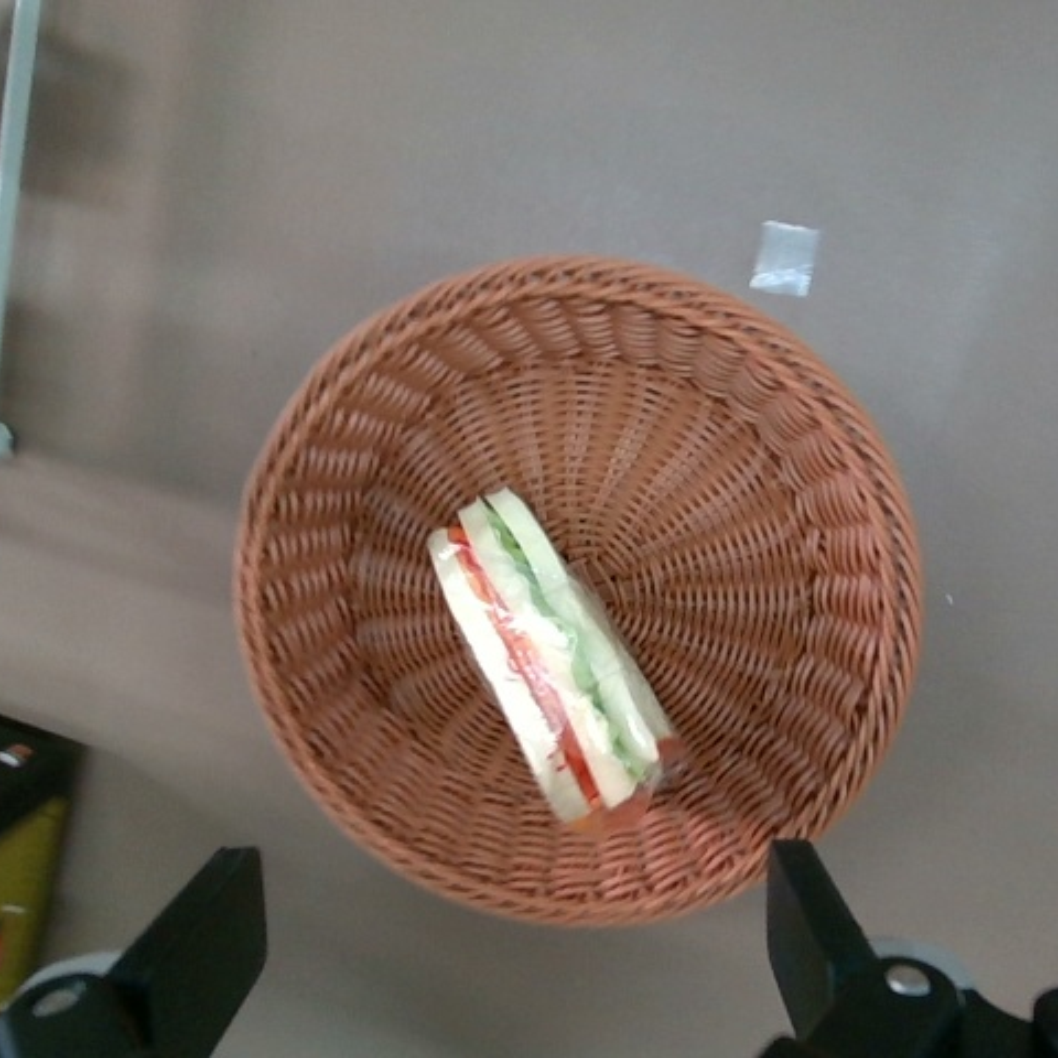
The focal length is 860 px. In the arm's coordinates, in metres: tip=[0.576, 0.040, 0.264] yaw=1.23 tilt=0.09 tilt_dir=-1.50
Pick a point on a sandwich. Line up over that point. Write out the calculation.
Sandwich: pixel (549, 660)
Where the gripper would land: (581, 568)
Offset right in the picture ≈ -0.011 m
Offset up in the picture ≈ -0.027 m
Picture right, in the arm's axes = (cos(yaw), sin(yaw)) = (cos(1.23), sin(1.23)) = (0.334, 0.942)
Picture up, in the arm's axes = (-sin(yaw), cos(yaw)) = (-0.942, 0.334)
Move = offset right × picture right + offset up × picture up = -0.011 × (0.334, 0.942) + (-0.027) × (-0.942, 0.334) = (0.022, -0.019) m
Goal = tip + move = (0.576, 0.040) + (0.022, -0.019) = (0.598, 0.021) m
Distance to move = √(0.022² + (-0.019)²) = 0.029 m
Lined up before moving (within 0.02 m)? 0.029 ≥ 0.02, so no
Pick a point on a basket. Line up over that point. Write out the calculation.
Basket: pixel (829, 441)
Where the gripper would land: (581, 568)
Offset right in the picture ≈ 0.101 m
Offset up in the picture ≈ 0.052 m
Picture right, in the arm's axes = (cos(yaw), sin(yaw)) = (cos(1.23), sin(1.23)) = (0.334, 0.942)
Picture up, in the arm's axes = (-sin(yaw), cos(yaw)) = (-0.942, 0.334)
Move = offset right × picture right + offset up × picture up = 0.101 × (0.334, 0.942) + 0.052 × (-0.942, 0.334) = (-0.015, 0.113) m
Goal = tip + move = (0.576, 0.040) + (-0.015, 0.113) = (0.561, 0.153) m
Distance to move = √((-0.015)² + 0.113²) = 0.114 m
Lined up before moving (within 0.02 m)? 0.114 ≥ 0.02, so no
